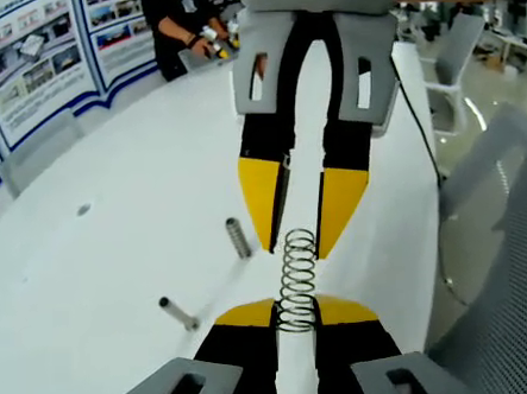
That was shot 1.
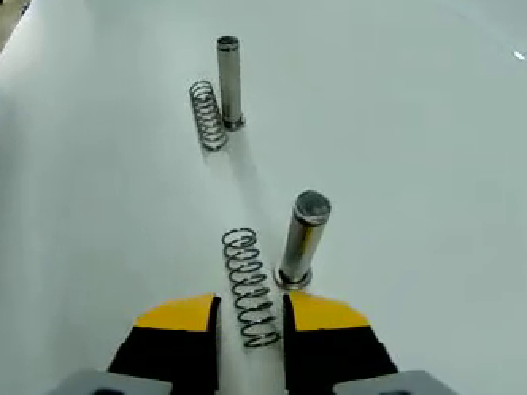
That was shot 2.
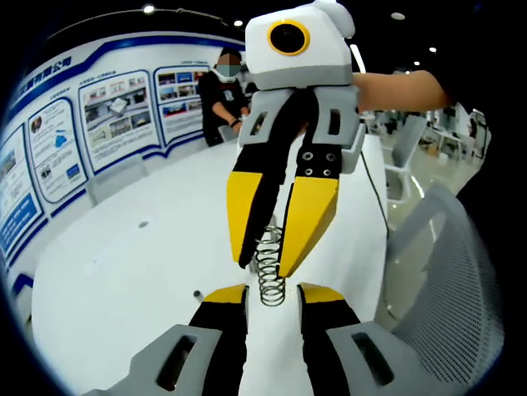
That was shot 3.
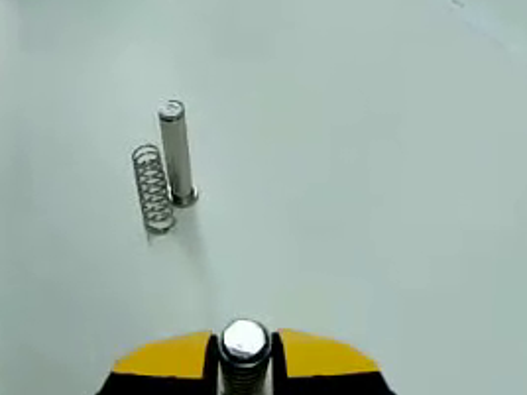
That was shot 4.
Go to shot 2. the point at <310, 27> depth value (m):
0.281
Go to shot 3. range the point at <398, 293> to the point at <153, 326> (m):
0.422
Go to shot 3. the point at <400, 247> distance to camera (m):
0.259
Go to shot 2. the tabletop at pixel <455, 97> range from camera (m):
0.228
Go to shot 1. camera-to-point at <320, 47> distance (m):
1.158
